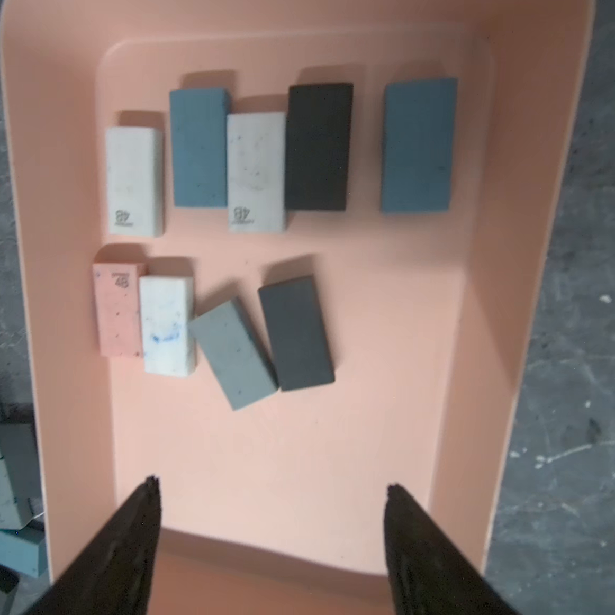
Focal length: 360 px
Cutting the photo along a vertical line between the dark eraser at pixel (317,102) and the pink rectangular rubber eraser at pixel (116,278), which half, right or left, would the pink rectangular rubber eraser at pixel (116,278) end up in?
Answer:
Left
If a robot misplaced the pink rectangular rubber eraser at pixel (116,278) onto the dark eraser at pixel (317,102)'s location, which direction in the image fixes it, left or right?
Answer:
Left
